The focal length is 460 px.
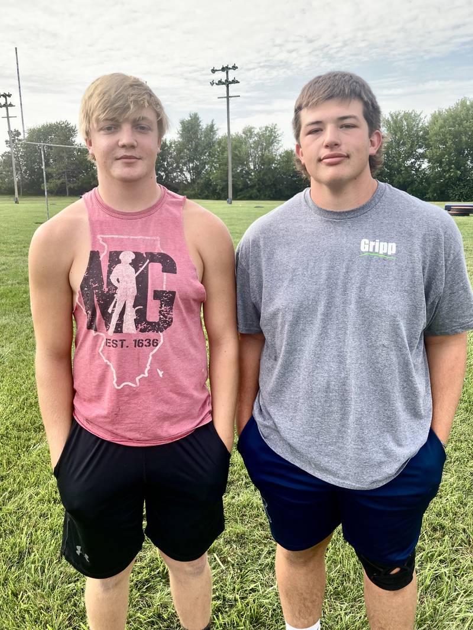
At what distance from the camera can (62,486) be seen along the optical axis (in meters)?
1.61

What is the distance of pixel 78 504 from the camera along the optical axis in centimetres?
157

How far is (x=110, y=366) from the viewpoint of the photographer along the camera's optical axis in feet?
5.08

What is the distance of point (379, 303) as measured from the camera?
4.88ft

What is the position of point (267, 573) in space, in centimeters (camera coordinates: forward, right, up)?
(235, 16, -131)

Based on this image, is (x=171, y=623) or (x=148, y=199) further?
(x=171, y=623)

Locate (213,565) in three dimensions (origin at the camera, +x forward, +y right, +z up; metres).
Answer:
(2.40, -0.12, -1.29)

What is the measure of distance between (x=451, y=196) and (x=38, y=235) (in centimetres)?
5010

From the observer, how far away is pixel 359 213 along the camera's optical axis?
1552 millimetres

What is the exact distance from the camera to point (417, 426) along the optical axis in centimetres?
159

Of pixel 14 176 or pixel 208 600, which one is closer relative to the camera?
pixel 208 600

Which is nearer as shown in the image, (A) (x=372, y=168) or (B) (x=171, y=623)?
(A) (x=372, y=168)

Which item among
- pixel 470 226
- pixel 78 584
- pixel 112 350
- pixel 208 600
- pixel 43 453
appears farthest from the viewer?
pixel 470 226

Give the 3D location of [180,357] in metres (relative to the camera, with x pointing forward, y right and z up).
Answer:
(1.59, -0.19, -0.15)

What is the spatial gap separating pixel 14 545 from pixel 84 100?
7.36 ft

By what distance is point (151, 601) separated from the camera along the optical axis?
2.19m

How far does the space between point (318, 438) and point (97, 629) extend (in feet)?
3.83

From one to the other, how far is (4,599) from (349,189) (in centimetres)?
235

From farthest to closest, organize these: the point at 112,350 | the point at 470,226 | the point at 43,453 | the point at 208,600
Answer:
1. the point at 470,226
2. the point at 43,453
3. the point at 208,600
4. the point at 112,350

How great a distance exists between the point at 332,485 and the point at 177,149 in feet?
203

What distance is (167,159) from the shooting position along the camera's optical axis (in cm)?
5512

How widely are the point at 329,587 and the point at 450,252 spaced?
1695mm

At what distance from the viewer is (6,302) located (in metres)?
6.73
